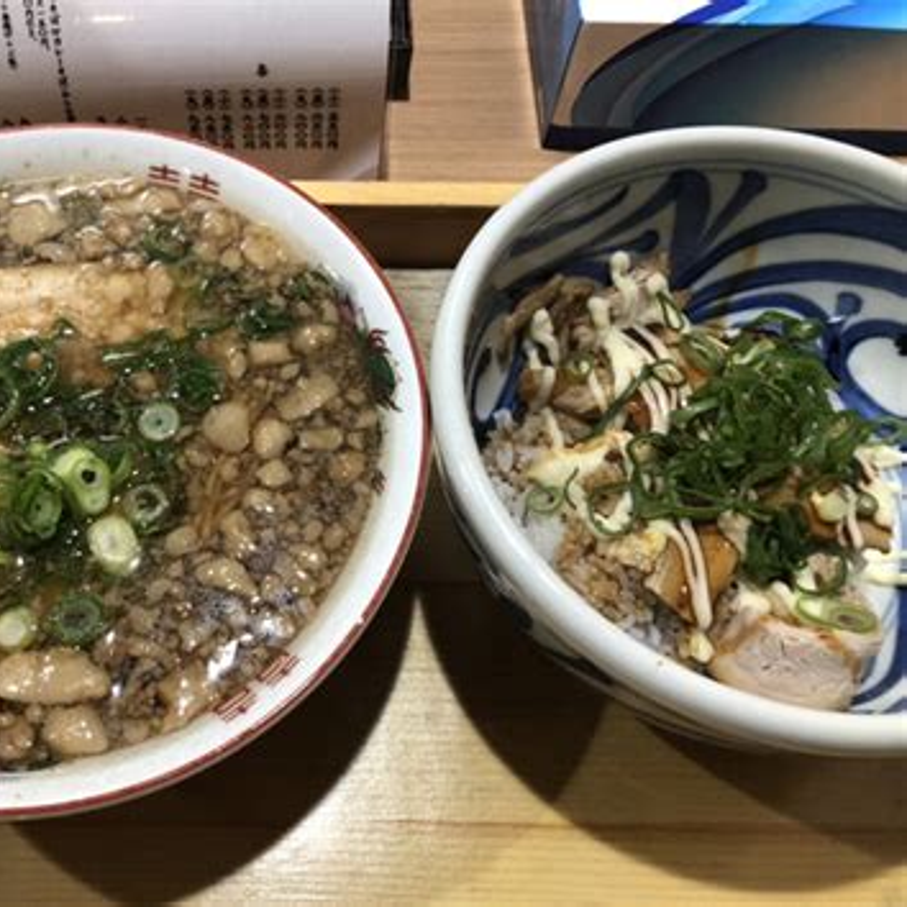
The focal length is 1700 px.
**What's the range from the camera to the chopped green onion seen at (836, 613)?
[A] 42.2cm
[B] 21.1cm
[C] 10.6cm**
A

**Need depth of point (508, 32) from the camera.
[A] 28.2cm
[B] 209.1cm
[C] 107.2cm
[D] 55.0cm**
D

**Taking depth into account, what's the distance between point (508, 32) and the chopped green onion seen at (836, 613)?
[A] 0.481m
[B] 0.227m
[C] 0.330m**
B

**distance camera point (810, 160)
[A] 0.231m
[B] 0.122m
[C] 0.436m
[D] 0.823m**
C

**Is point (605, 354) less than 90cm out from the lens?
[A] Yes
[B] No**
A

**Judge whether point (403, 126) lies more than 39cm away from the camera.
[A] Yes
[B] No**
A

